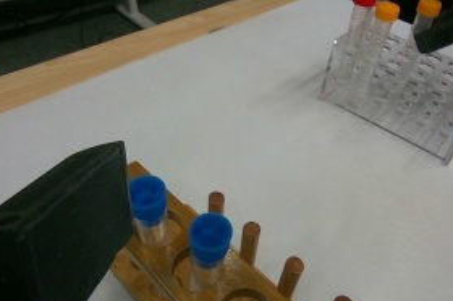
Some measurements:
Q1. If objects were handed over in order from the top of the image to the bottom, which of the orange cap near <387, 12> or the blue-capped tube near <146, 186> would be handed over last?
A1. the blue-capped tube

Q2. If x runs from the photo's left edge rightward, is the blue-capped tube's x minus the orange cap near <387, 12>'s x positive?
A2. no

Q3. Slicing the image top to bottom at a point between the blue-capped tube and the orange cap near <387, 12>, would the orange cap near <387, 12> be in the left or right half?
A3. right

